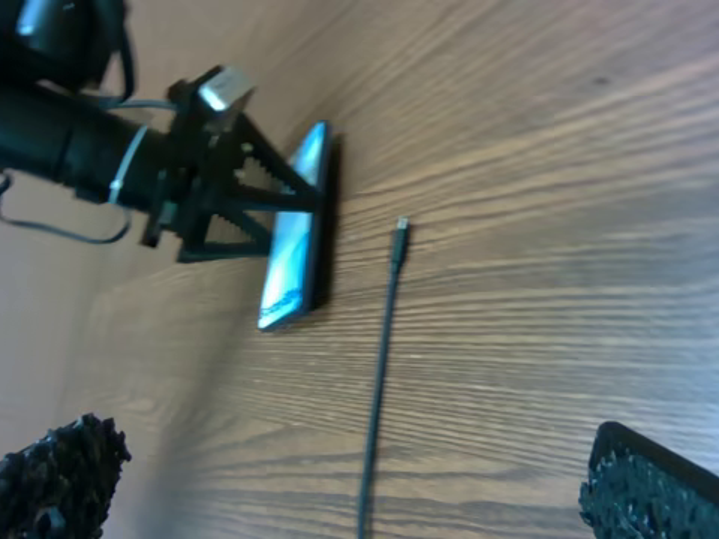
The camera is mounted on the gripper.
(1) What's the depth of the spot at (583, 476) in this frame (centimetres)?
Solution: 18.2 centimetres
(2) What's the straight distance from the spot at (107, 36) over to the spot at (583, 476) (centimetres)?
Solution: 34.4 centimetres
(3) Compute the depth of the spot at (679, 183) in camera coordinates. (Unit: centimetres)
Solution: 18.6 centimetres
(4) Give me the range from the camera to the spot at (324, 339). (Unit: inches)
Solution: 12.9 inches
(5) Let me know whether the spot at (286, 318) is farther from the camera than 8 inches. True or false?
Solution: true
